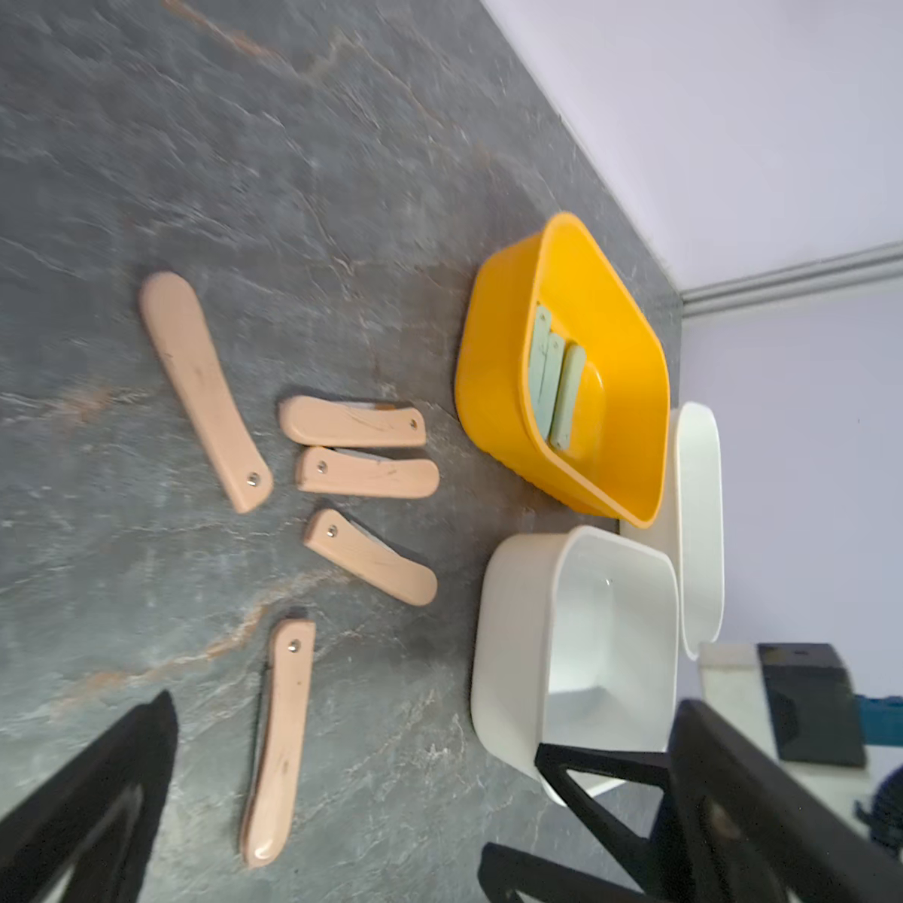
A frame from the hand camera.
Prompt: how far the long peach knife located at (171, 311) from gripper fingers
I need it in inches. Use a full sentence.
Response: The distance from the fingertips to the long peach knife located at (171, 311) is 7.0 in.

